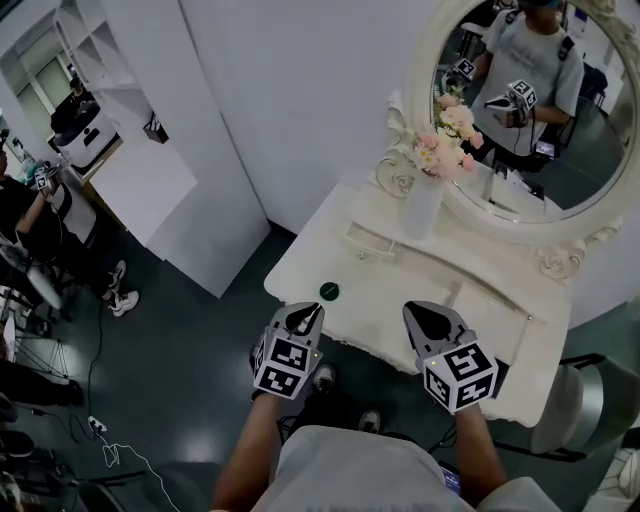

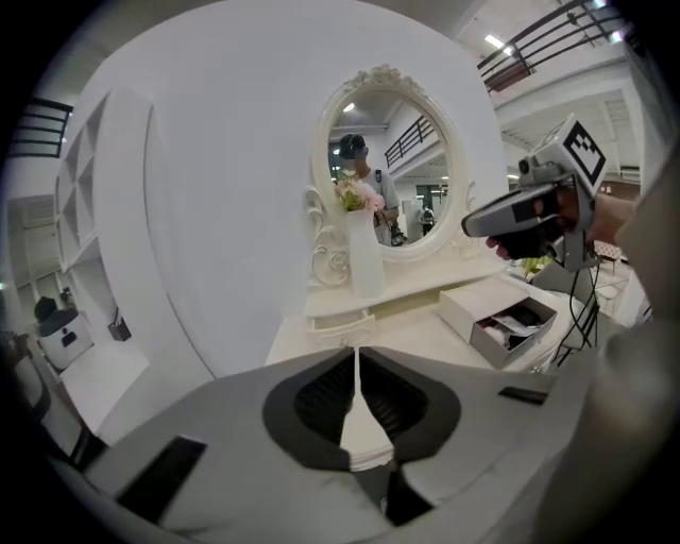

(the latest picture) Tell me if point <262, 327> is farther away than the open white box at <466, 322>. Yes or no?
yes
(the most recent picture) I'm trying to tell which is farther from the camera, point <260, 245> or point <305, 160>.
point <260, 245>
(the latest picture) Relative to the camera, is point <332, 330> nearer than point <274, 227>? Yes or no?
yes
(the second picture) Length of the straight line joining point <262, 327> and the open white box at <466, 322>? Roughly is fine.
approx. 68 cm
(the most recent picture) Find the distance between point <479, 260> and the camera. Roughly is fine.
approx. 55 cm
